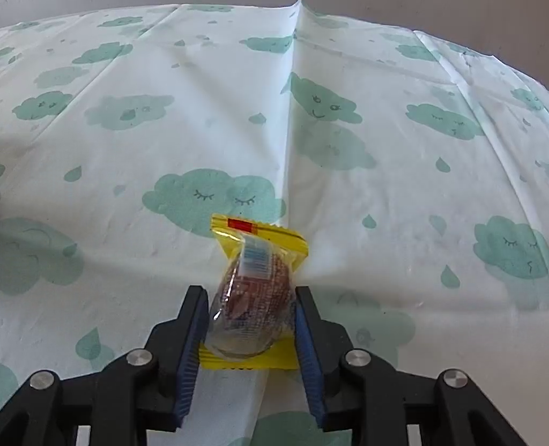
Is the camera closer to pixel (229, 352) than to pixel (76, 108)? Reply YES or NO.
YES
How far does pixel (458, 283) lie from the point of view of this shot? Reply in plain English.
143 millimeters, roughly.
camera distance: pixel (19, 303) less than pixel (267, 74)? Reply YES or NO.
YES
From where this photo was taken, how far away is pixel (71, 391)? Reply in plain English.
It's roughly 64 millimeters from the lens.
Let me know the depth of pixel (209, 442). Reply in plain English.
95 millimeters or so.
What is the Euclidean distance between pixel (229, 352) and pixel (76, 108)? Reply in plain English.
It comes to 219 millimeters.
